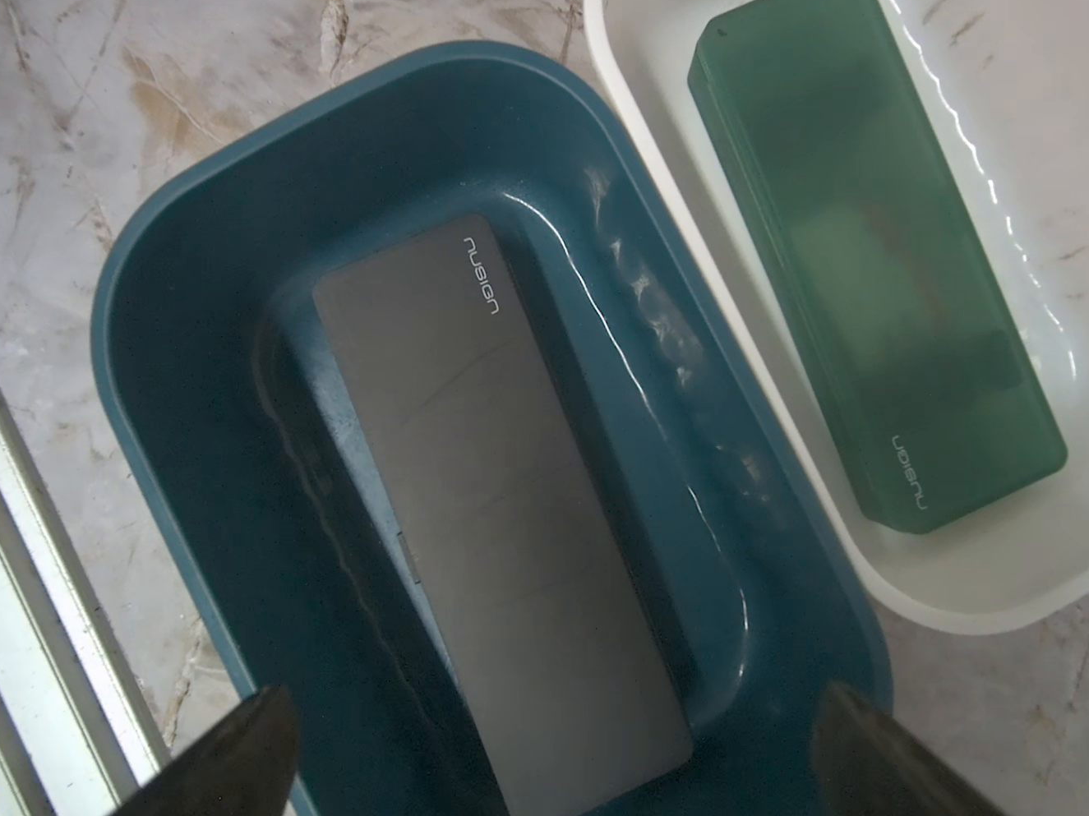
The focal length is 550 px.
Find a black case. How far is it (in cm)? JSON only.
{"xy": [506, 514], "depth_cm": 19.6}
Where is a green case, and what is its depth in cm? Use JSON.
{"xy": [874, 257], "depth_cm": 21.1}
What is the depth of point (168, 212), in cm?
15.6
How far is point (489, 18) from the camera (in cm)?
23.2
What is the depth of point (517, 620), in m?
0.195
